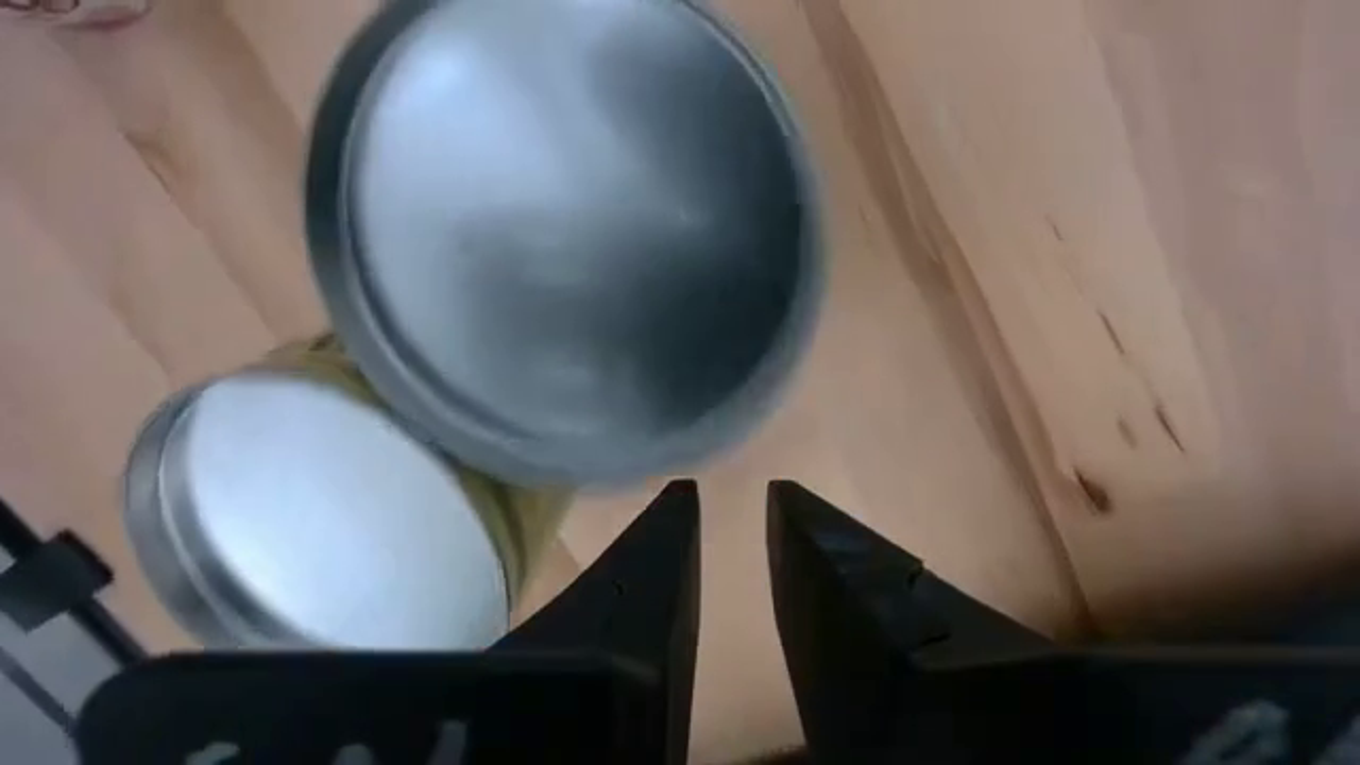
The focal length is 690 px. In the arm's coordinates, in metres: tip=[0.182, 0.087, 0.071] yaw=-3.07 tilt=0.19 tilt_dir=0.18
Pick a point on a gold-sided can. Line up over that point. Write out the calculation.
Gold-sided can: pixel (319, 521)
Where the gripper would land: (772, 344)
Gap right in the image ~ -0.069 m
Gap up in the image ~ -0.006 m
Image right, in the arm's axes = (cos(yaw), sin(yaw)) = (cos(-3.07), sin(-3.07)) = (-0.997, -0.072)
Image up, in the arm's axes = (-sin(yaw), cos(yaw)) = (0.072, -0.997)
Move = gap right * image right + gap up * image up = -0.069 * (-0.997, -0.072) + (-0.006) * (0.072, -0.997) = (0.068, 0.011) m
New position = tip + move = (0.182, 0.087) + (0.068, 0.011) = (0.250, 0.098) m
Length of the move = sqrt(0.068**2 + 0.011**2) = 0.069 m
Lined up already (within 0.02 m)? 0.069 >= 0.02, so no
